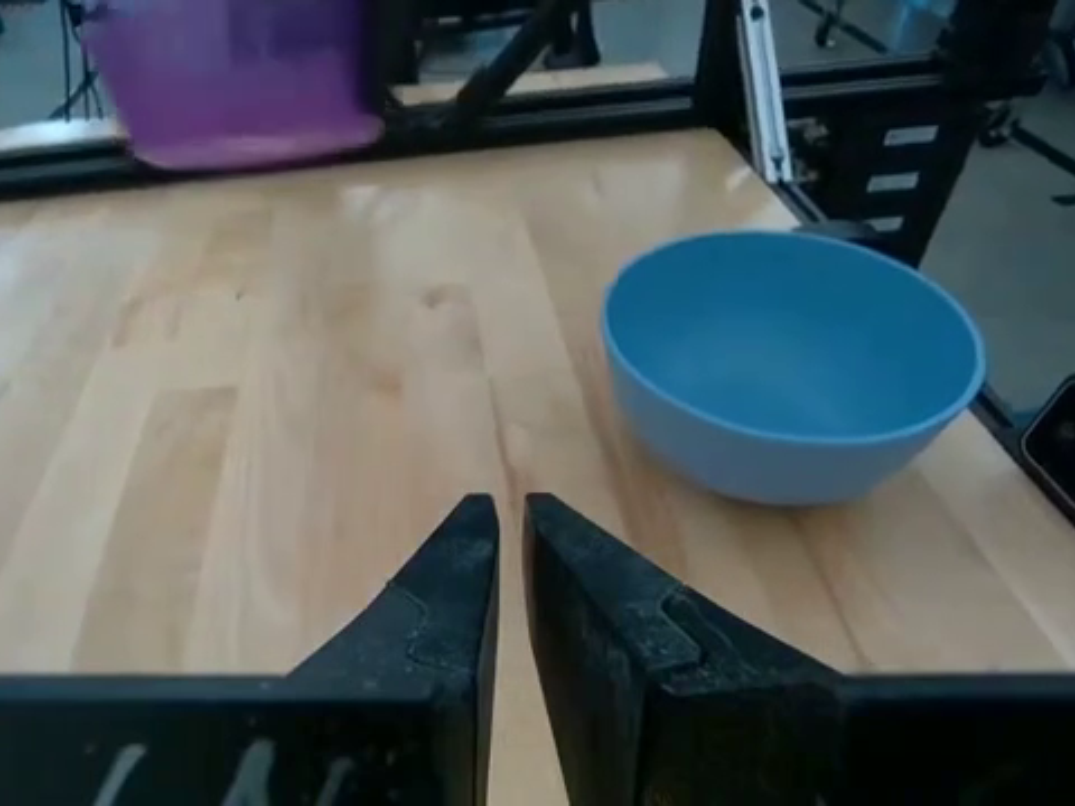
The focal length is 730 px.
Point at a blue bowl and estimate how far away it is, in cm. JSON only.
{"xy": [793, 363], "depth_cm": 35.6}
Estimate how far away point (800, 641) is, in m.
0.272
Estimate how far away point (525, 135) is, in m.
0.615
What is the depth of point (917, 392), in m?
0.302
